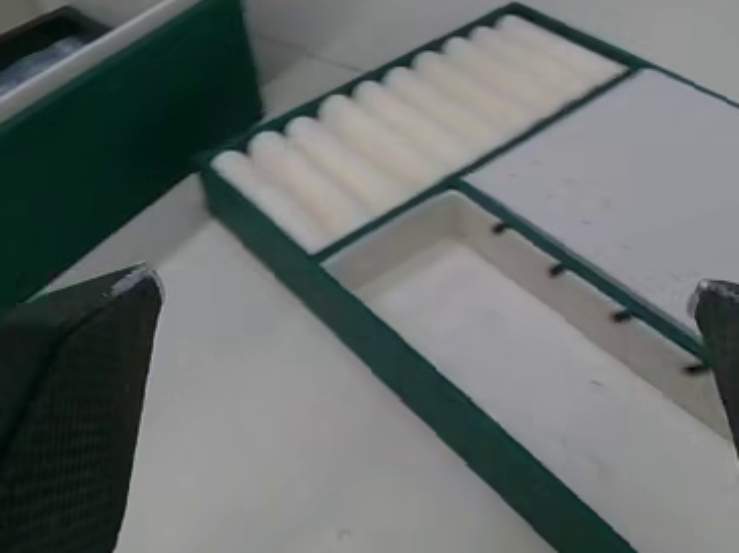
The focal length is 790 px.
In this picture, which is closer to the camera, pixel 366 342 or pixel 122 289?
pixel 122 289

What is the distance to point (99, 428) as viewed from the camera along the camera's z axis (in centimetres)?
7.8

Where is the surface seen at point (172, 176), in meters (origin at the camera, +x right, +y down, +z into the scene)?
(-0.069, -0.035, 0.276)

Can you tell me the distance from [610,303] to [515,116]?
86 millimetres

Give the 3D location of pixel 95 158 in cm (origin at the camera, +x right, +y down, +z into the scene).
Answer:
(-8.4, -3.7, 24.2)

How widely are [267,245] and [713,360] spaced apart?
0.544 ft

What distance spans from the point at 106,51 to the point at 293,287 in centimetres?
9.1

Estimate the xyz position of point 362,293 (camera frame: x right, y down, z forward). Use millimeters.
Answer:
(-2, 5, 239)

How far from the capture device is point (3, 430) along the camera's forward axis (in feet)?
0.203

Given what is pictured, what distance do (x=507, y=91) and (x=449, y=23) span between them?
8.3 cm

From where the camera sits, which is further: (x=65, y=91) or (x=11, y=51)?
(x=11, y=51)

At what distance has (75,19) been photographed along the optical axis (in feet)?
1.044

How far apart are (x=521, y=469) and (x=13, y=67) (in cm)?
24.9

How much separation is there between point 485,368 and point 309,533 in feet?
0.209

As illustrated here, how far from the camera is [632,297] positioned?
0.682 ft

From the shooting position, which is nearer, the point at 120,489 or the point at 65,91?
the point at 120,489

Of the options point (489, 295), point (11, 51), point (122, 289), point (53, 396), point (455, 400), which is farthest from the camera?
point (11, 51)

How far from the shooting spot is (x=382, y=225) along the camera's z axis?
0.235 metres

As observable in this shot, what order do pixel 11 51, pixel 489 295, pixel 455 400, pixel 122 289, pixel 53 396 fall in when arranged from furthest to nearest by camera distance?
pixel 11 51 > pixel 489 295 > pixel 455 400 > pixel 122 289 > pixel 53 396

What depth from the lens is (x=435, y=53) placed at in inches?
11.85

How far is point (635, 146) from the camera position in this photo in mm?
252

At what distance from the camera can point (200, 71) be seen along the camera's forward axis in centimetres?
26.3

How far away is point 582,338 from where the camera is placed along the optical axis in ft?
0.721
